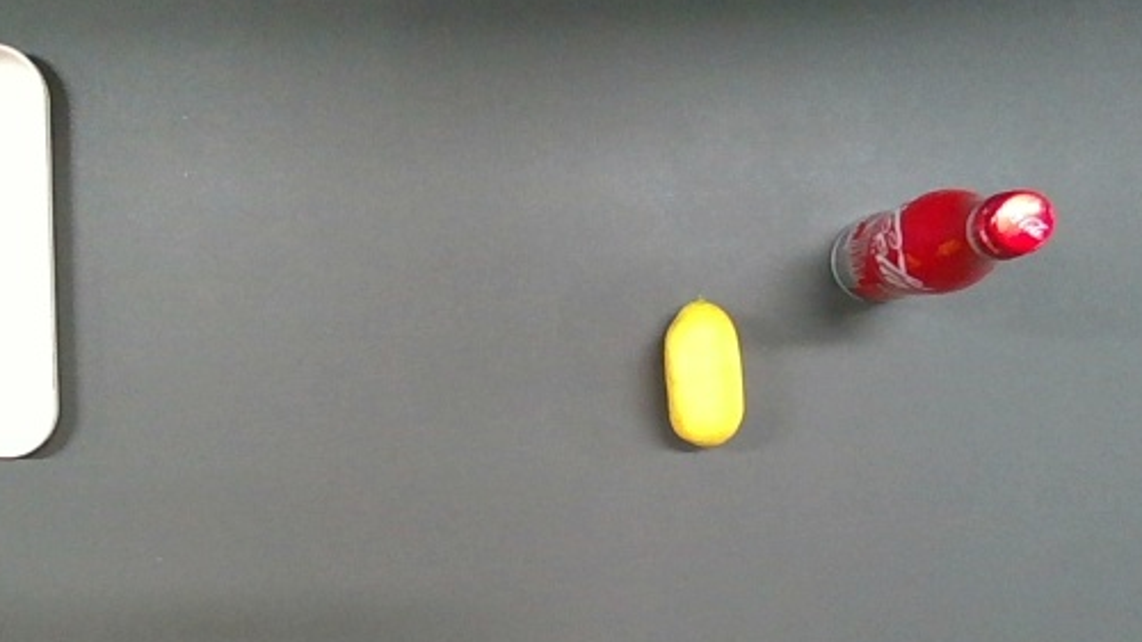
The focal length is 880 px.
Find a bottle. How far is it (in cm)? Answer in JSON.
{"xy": [935, 245], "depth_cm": 42.3}
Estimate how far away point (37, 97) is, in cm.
55.4
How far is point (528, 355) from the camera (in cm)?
55.6
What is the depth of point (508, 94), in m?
0.54
